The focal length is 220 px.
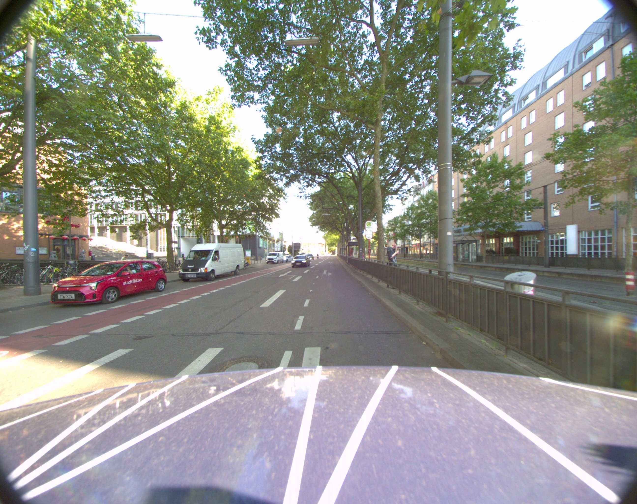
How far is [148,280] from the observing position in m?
9.49

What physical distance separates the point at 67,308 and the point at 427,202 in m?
41.5

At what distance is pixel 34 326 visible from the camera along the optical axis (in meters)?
5.88

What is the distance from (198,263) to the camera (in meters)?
13.7

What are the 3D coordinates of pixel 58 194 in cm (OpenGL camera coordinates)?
(-1525, 347, -1307)

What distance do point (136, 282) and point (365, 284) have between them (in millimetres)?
9555

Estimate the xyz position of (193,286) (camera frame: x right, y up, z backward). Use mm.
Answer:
(-7146, -1798, -12700)

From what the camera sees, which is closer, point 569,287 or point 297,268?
point 569,287

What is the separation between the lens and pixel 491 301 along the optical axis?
3.05 metres

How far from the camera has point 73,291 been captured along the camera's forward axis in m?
7.12

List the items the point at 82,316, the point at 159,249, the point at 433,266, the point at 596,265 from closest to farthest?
the point at 82,316 < the point at 596,265 < the point at 433,266 < the point at 159,249

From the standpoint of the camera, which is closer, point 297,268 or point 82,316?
point 82,316

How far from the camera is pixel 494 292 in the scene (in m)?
3.00

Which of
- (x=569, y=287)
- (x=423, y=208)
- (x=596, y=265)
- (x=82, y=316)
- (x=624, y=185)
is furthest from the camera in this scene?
(x=423, y=208)

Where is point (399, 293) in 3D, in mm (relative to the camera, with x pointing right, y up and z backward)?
(2494, -1223, -7016)

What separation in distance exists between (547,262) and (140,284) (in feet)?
84.5

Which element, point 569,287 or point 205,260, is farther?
point 205,260

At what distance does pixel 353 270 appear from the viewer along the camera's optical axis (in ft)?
59.9

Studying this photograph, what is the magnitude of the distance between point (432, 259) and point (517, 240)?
12763 mm

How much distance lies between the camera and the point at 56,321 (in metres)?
6.25

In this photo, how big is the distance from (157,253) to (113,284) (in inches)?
2340

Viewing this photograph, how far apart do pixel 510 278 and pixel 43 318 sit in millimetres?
21189

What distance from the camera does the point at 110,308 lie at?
7580 millimetres
